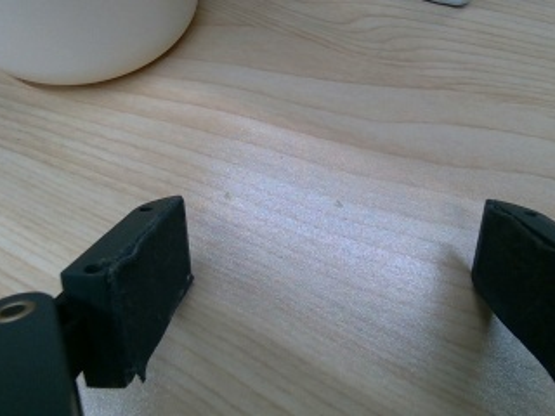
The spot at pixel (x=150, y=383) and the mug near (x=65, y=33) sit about 10.3 cm from each other.
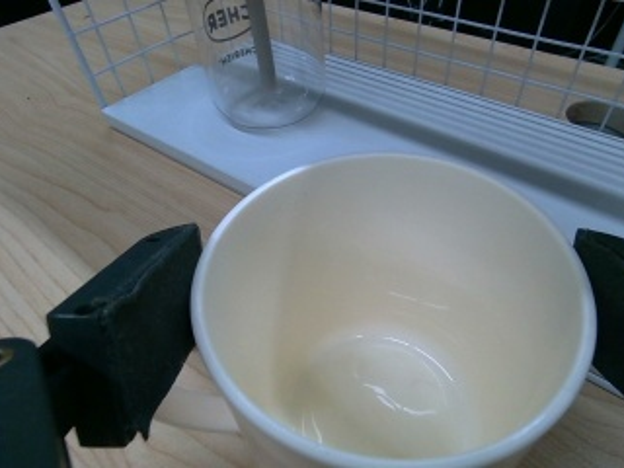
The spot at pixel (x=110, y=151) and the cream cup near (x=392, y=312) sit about 22.9 cm from each other.
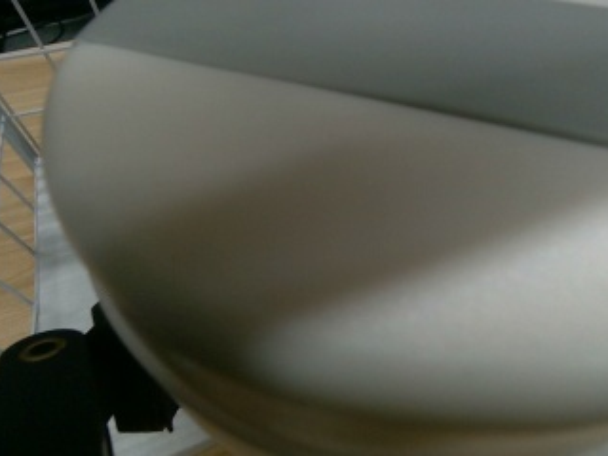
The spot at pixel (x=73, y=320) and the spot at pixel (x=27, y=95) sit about 17.1 cm from each other.
